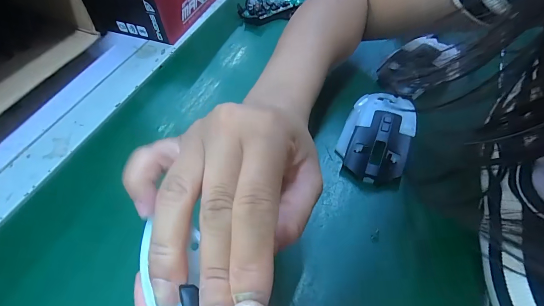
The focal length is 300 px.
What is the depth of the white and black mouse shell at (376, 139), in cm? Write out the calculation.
Opposite edges: (390, 94), (362, 183)
Physical size ≈ 9.3 cm
Apparent size = √((390 − 362)² + (183 − 94)²) = 93 px
Distance = focal length × physical size ÷ apparent size = 300 × 9.3 ÷ 93 = 30.0 cm
